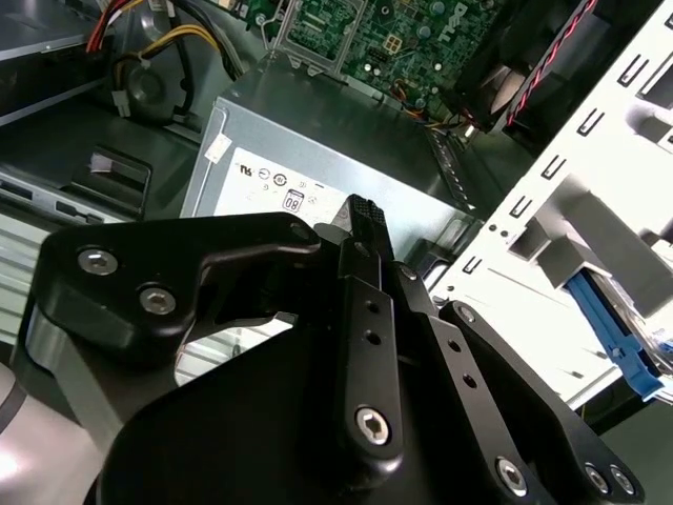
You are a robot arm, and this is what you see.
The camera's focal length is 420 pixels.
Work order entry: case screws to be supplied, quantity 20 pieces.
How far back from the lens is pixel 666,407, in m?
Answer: 1.64
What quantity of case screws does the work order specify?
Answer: The work order specifies 20 pieces.
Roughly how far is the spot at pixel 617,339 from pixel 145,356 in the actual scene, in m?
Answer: 0.35
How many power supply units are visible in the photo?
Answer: There is one power supply unit visible.
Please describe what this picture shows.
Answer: The picture shows a black robotic gripper positioned over the interior of an open desktop computer, with a metal power supply, a green circuit board and several cables in view.
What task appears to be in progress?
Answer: A gripper appears to be working inside an open computer case, possibly to disassemble or service it.
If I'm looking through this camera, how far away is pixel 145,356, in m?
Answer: 0.07
